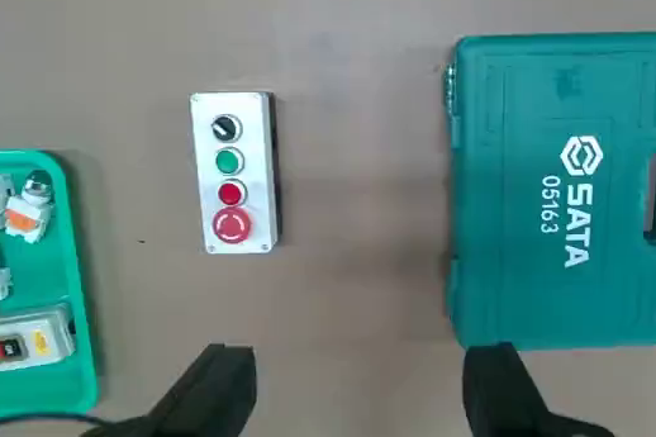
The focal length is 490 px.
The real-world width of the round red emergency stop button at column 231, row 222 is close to 4 cm.
